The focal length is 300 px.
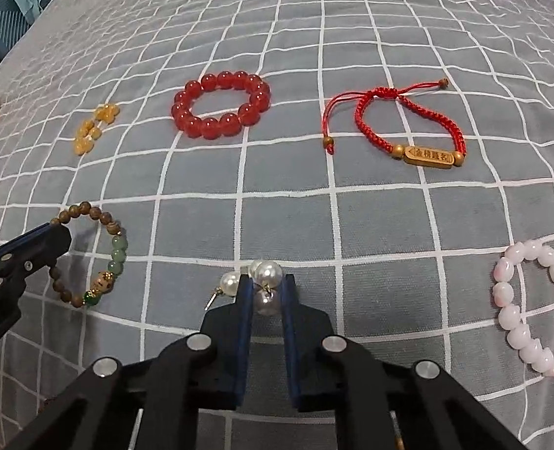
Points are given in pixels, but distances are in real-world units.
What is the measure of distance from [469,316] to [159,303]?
0.498ft

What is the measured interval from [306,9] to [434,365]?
326 millimetres

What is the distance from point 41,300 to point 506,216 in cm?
29.5

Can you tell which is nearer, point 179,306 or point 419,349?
point 419,349

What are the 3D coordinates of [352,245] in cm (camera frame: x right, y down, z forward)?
(3.5, 1.0, 13.9)

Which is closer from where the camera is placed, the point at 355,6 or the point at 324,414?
the point at 324,414

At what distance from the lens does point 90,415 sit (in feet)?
0.151

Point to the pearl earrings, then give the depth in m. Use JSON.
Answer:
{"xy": [264, 277], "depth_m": 0.132}

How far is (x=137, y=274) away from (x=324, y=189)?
0.110 m

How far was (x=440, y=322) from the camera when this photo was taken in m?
0.118

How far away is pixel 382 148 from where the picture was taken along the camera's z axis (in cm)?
15.6

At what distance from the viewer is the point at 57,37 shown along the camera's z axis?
439 mm

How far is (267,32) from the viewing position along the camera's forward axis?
0.243 metres

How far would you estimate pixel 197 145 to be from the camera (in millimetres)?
182

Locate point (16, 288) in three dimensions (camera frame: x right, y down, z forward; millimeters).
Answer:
(-131, 34, 109)

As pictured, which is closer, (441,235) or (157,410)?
(157,410)

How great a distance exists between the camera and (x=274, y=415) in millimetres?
113

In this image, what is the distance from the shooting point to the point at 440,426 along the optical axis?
0.151 ft
